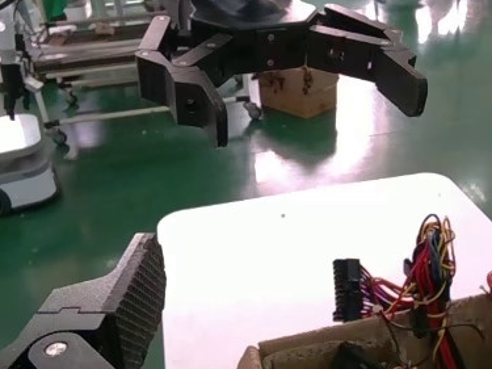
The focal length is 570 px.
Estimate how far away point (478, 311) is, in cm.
43.6
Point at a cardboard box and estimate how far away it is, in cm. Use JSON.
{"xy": [299, 88], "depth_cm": 310.3}
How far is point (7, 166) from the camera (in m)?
2.365
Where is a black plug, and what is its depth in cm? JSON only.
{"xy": [345, 265], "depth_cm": 45.1}
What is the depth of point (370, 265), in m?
0.925
